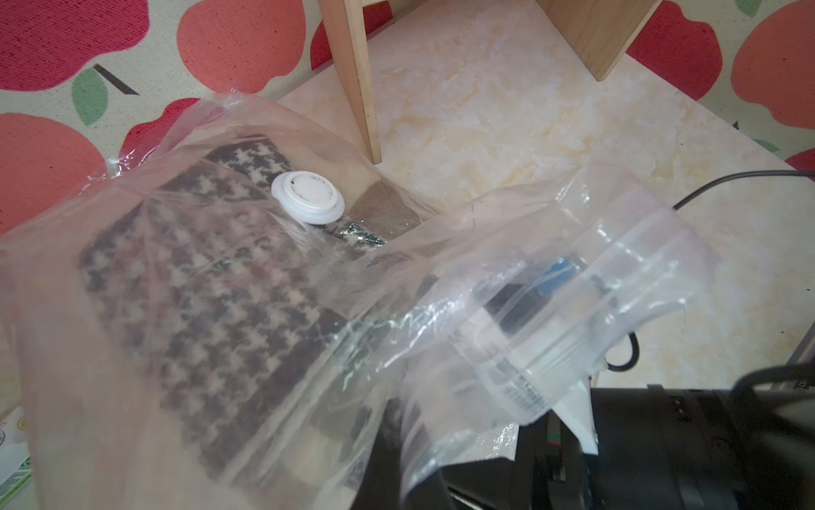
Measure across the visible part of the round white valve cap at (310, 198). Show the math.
Physical span ≈ 7.0 cm
Edges: (284, 172), (333, 222)
Apparent span = sqrt((333 - 284)^2 + (222 - 172)^2) = 70 px
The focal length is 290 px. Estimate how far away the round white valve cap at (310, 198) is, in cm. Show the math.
Distance = focal length * physical span / apparent span = 290 * 7.0 / 70 = 29.0 cm
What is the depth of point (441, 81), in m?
0.46
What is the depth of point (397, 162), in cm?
41.3
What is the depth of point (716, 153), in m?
0.41
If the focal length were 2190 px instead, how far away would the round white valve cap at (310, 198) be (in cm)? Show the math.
Distance = focal length * physical span / apparent span = 2190 * 7.0 / 70 = 219.0 cm
